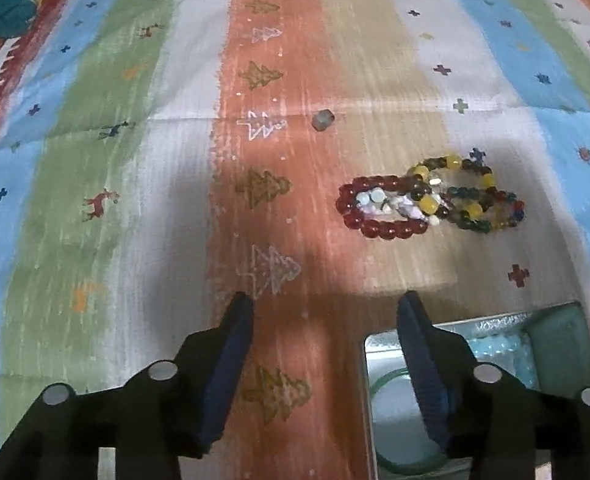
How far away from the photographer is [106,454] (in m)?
0.197

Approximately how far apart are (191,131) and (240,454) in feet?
0.832

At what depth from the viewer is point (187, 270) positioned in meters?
0.254

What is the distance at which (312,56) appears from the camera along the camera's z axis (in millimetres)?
352

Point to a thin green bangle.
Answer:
(381,381)

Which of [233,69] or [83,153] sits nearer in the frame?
[83,153]

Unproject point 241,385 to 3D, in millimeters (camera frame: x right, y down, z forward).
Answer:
(-34, 90, 219)

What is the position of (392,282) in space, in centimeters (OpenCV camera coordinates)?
(6.8, 3.0, 25.5)

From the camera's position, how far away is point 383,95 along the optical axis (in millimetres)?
329

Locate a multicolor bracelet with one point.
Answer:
(471, 198)

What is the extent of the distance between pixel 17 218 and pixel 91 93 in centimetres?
15.4

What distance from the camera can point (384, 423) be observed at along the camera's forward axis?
212 mm

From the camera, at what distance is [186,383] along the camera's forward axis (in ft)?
0.251

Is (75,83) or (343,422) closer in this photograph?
(343,422)

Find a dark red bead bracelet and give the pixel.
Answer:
(377,227)

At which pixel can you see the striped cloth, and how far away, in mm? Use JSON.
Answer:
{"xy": [117, 149], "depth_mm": 303}

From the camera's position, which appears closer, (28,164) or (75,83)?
(28,164)

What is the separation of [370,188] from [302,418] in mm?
175

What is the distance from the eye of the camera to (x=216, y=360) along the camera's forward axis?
84mm

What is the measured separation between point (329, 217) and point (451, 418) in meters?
0.215

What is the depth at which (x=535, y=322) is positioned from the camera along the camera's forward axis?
7.99 inches
